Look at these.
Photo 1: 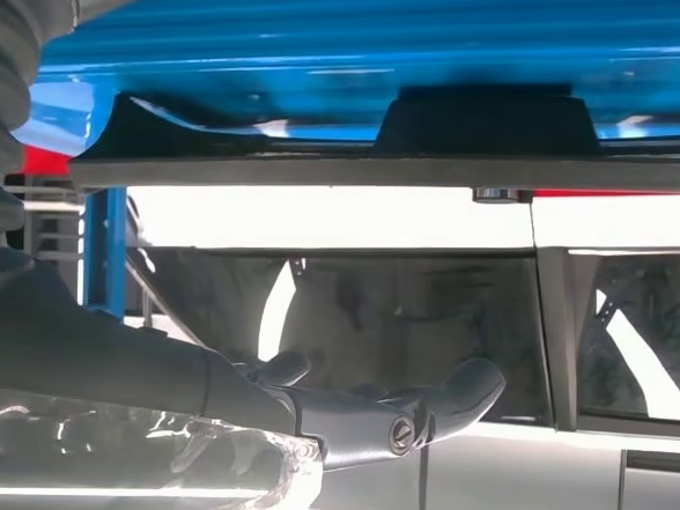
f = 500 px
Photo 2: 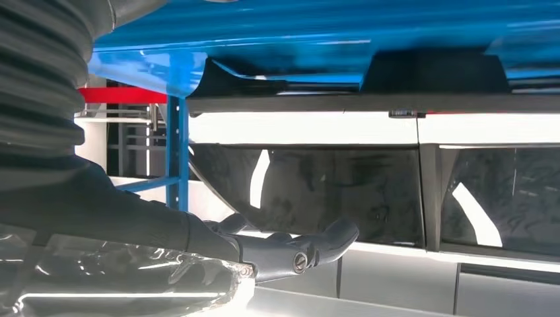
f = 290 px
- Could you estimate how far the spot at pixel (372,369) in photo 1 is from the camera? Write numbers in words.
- Sixty-one centimetres.
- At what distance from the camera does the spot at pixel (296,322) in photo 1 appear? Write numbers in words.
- Sixty-two centimetres.
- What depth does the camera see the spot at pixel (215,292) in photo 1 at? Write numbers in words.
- Sixty-four centimetres.
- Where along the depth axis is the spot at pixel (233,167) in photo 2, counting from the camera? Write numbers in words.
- Sixty-four centimetres.
